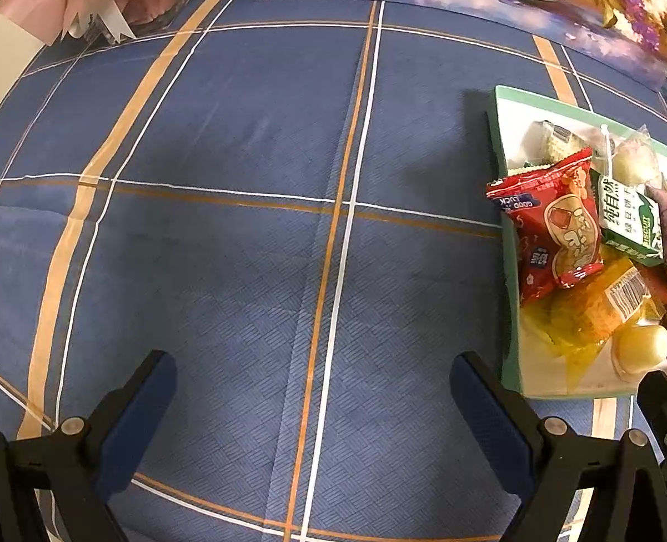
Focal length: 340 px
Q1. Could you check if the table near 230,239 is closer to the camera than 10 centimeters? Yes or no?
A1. no

